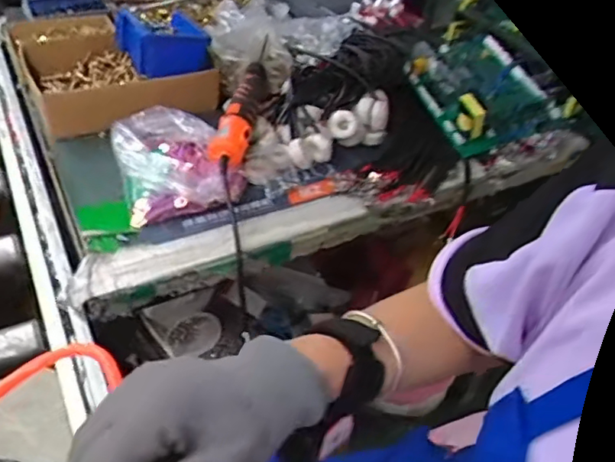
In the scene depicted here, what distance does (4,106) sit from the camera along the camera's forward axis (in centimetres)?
91.3

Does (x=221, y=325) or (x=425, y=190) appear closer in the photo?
(x=425, y=190)

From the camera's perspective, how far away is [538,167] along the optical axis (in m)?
0.845

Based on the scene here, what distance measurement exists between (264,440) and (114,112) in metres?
0.639

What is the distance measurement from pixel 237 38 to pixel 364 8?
243 millimetres

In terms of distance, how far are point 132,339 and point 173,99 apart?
431 millimetres

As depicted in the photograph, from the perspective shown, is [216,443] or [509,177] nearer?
[216,443]

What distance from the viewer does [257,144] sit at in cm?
78.7

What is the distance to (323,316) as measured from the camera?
3.296ft

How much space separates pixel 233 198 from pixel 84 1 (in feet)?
1.997

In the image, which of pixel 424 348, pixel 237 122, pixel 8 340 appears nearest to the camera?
pixel 424 348

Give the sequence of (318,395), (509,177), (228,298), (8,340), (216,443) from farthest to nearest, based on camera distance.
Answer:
(228,298) > (509,177) > (8,340) > (318,395) > (216,443)

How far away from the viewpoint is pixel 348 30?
3.363ft

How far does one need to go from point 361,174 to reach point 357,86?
0.161 meters

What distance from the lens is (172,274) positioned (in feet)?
2.073

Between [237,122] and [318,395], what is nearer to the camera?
[318,395]

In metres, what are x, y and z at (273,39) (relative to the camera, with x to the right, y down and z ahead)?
(-0.058, -0.332, 0.988)

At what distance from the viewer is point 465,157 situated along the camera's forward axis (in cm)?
82.8

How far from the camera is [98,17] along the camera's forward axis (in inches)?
39.88

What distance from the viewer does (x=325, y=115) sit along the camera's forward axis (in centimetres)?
80.7

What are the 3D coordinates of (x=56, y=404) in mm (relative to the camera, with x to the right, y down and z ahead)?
(-234, 161, 531)

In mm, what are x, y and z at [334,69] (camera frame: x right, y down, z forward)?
(40, -240, 849)

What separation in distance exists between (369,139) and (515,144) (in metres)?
0.214
